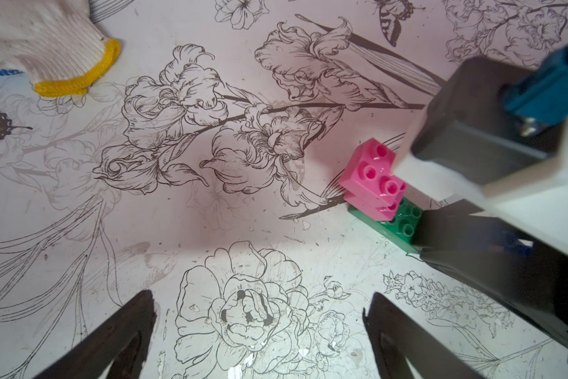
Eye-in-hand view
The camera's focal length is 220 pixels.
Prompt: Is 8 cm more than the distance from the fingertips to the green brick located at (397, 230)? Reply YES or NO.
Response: NO

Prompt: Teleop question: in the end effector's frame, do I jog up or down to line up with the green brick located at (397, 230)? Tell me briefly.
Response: It's down.

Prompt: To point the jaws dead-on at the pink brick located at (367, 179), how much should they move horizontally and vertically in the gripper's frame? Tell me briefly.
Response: Move 6.7 cm right and 2.6 cm up.

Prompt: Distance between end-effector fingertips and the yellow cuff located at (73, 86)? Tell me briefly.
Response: Close to 20.9 cm.

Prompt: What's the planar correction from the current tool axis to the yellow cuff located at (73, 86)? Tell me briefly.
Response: Move the gripper 15.1 cm left and 7.3 cm up.

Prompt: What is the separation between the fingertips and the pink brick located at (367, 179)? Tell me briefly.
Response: 9.5 cm away.

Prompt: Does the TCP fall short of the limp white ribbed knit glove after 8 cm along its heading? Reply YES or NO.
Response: YES

